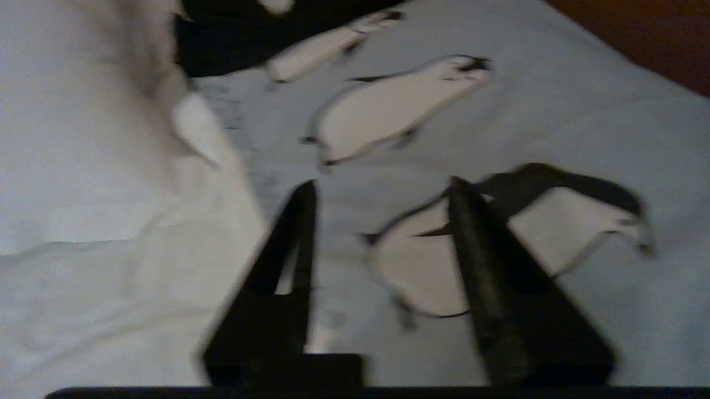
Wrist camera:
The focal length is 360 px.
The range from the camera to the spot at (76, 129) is 43.0 centimeters.
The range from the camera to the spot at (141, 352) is 36.1 centimeters.
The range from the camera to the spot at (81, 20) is 52.6 centimeters.
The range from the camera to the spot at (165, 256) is 43.5 centimeters.
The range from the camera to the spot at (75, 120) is 43.3 centimeters.
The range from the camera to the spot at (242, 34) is 62.5 centimeters.
